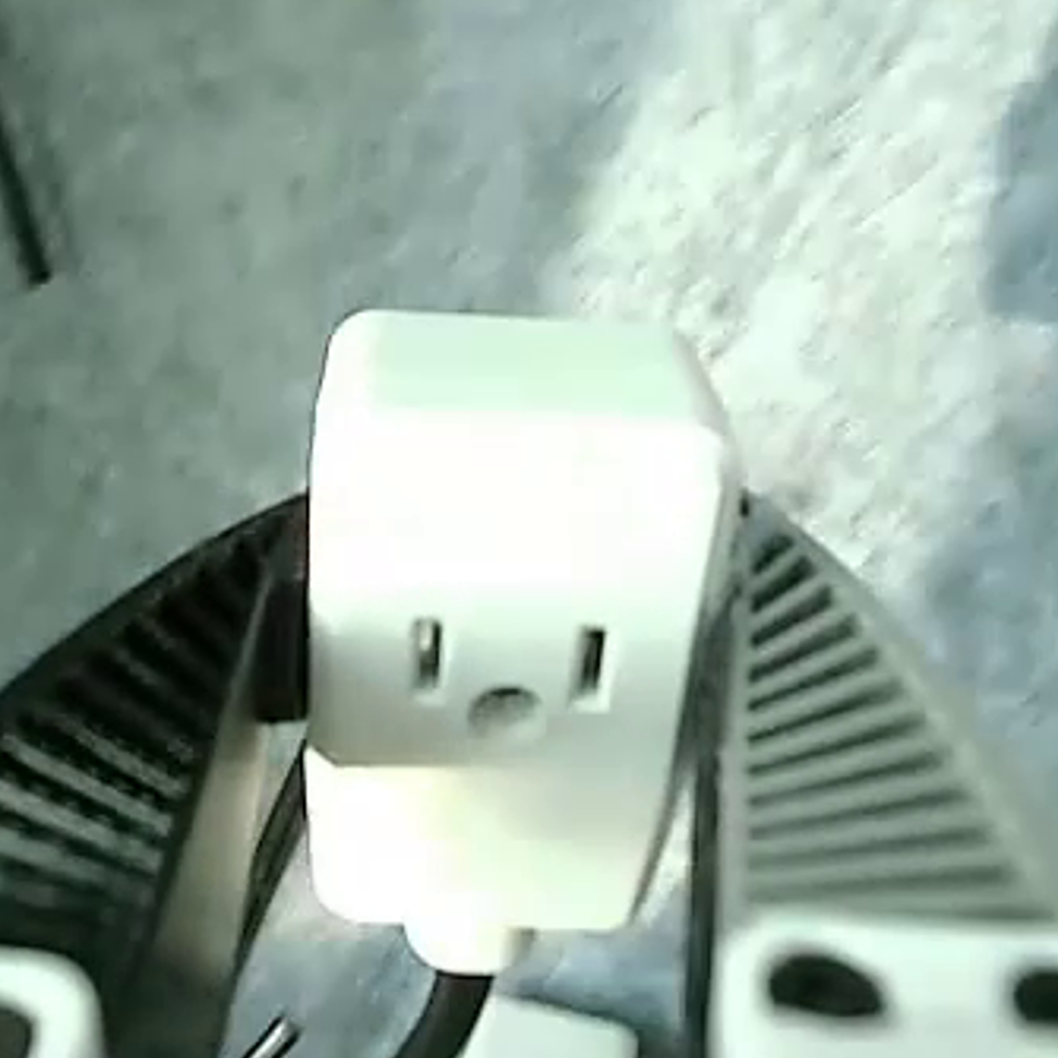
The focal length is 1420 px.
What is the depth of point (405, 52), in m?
0.23
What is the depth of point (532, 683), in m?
0.12
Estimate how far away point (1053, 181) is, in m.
0.20
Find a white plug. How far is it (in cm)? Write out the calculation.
Location: (506, 775)
Edges: (311, 636), (692, 657)
Apparent size = √((692 - 311)² + (657 - 636)²) = 382 px
Actual size ≈ 3.1 cm
Depth = focal length × actual size / apparent size = 1420 × 3.1 / 382 = 11.5 cm
